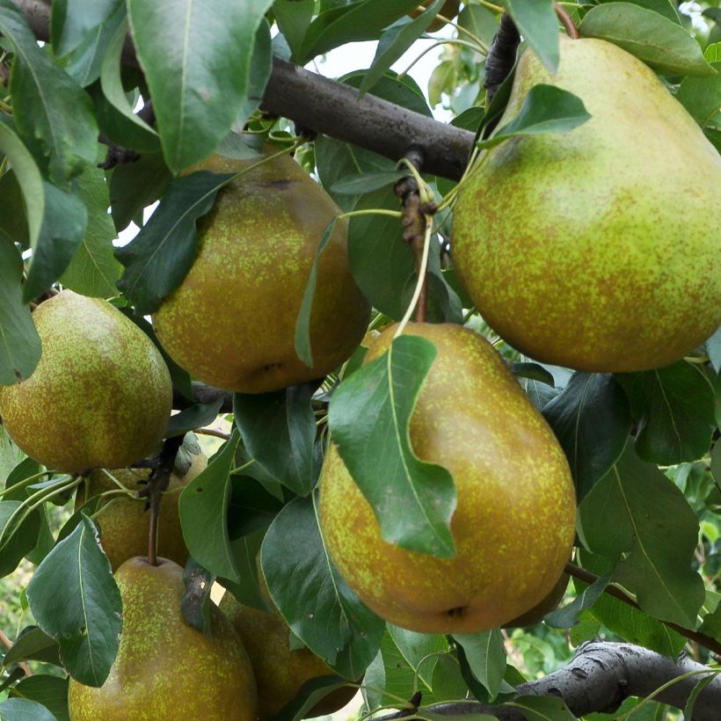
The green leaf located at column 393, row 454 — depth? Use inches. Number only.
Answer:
19.2
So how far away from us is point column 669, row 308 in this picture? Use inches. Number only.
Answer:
21.0
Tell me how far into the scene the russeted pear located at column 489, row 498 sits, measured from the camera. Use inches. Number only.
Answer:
19.8
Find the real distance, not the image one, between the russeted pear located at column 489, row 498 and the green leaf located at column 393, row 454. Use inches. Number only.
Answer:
1.4
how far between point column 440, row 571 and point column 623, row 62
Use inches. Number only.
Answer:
7.8
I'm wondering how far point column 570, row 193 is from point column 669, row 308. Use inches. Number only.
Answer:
2.0
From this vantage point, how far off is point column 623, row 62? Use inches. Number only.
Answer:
22.7
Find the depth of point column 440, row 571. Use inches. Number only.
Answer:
19.8
